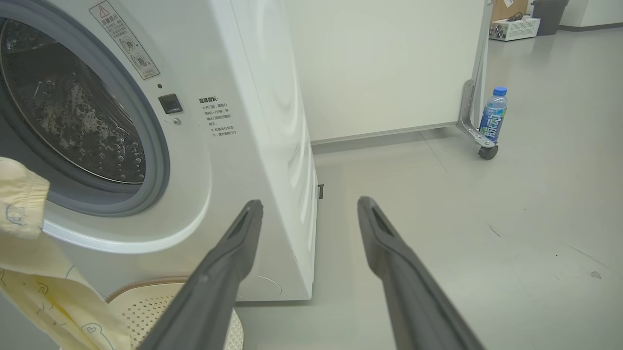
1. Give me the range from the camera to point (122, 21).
Roughly 0.234 m
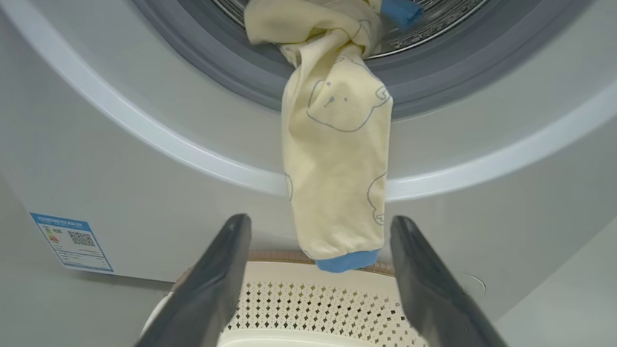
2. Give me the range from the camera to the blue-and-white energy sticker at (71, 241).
Roughly 0.406 m
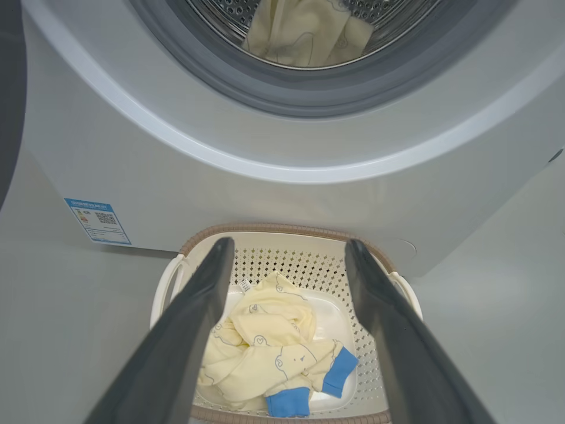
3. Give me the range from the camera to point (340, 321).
Roughly 0.484 m
